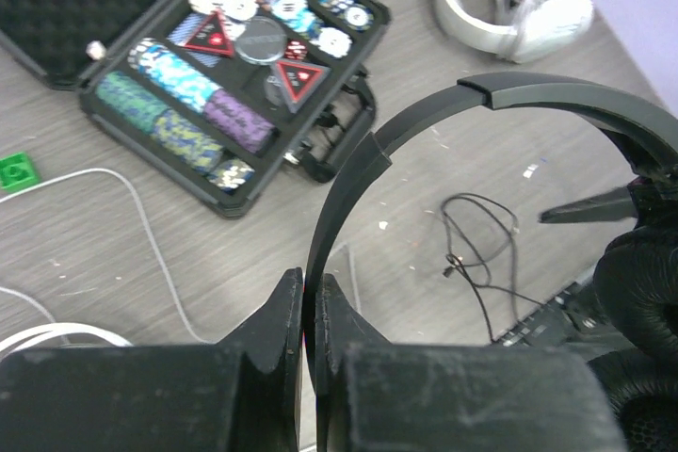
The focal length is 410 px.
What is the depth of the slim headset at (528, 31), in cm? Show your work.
Actual size ≈ 18.5 cm
Edges: (444, 31), (586, 31)
Size in pixels = 586 − 444 = 142 px
Distance = focal length × actual size / size in pixels = 410 × 18.5 / 142 = 53.4 cm
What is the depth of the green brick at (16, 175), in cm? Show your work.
Actual size ≈ 3.8 cm
Edges: (9, 155), (22, 189)
Size in pixels = √((22 − 9)² + (189 − 155)²) = 36 px
Distance = focal length × actual size / size in pixels = 410 × 3.8 / 36 = 43.3 cm
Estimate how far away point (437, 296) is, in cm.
49.7
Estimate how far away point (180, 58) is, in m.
0.44
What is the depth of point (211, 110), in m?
0.42
